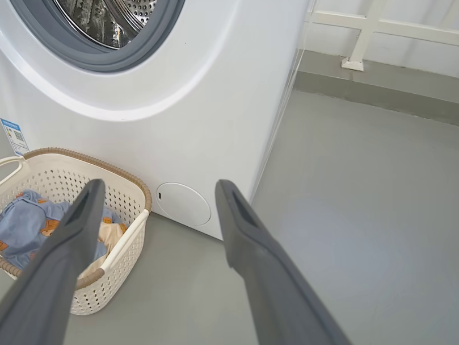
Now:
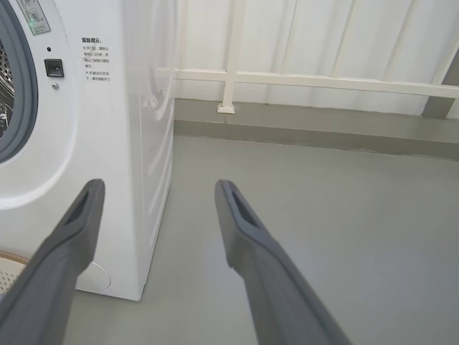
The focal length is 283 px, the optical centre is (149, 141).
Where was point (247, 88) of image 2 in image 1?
[383, 44]
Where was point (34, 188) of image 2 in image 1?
[156, 102]
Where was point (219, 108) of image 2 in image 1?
[344, 63]
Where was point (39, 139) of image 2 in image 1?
[175, 43]
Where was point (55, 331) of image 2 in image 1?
on the gripper
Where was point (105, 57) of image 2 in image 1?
out of view
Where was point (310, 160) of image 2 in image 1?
[453, 141]
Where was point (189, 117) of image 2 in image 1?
[307, 68]
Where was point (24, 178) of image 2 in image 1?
[147, 90]
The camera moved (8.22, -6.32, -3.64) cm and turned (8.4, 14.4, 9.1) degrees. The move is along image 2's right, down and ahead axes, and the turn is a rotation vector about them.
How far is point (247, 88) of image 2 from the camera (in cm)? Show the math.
Match in image 1: (383, 44)
Lens distortion: too large to triangulate
Depth by eye ≈ 123.6 cm
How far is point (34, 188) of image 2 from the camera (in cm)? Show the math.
Match in image 1: (156, 102)
Lens distortion: small
Corrected for the turn = (156, 102) rotated by (-8.4, -14.4, -9.1) degrees = (81, 148)
Shift in x = 81 - 34 = 47 px
Pixels from centre = 81 - 149 = -68 px
Depth = (focal length * move right - pixels from centre * move ahead) / shift = (283 * 8.22 - (-68) * (-3.64)) / 47 = (2326.26 - 247.52) / 47 = 2078.74 / 47 = 44.2 cm
